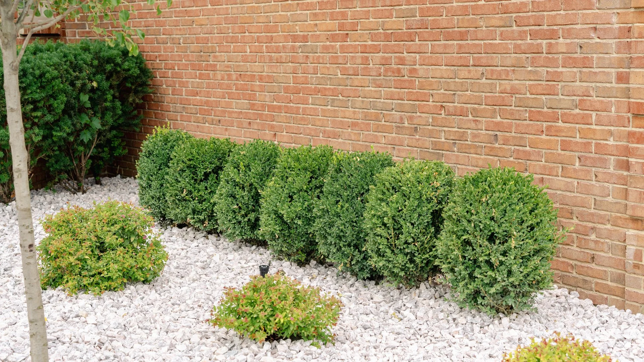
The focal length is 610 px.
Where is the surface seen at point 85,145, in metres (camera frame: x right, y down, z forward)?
(-2.92, -0.44, 7.52)

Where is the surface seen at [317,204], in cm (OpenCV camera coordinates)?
(-3, 19, 481)

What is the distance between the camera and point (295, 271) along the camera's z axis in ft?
16.6

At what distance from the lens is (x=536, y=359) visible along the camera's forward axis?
272cm

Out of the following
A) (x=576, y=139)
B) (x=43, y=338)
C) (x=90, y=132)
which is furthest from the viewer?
(x=90, y=132)

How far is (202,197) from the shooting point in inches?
232

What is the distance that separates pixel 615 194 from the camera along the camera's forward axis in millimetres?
4090

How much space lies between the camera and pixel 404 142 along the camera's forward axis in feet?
17.4

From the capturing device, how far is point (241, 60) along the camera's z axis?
670 centimetres

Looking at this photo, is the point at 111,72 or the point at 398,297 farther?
the point at 111,72

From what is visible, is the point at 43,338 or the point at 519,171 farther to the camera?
the point at 519,171

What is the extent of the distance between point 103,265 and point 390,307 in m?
2.09

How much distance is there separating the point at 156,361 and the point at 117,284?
114 cm

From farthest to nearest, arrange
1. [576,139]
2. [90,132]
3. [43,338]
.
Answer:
[90,132], [576,139], [43,338]

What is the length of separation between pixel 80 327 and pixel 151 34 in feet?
15.6

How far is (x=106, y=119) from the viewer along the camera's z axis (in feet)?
24.3

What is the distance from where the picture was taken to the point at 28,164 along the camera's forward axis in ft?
22.5

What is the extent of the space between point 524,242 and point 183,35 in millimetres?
5037

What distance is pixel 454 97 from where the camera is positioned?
16.0ft

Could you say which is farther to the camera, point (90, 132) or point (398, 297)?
point (90, 132)

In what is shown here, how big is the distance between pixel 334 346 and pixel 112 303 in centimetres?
168

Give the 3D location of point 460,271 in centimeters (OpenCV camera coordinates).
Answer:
(90, 59, 397)

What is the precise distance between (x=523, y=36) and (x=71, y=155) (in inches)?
212
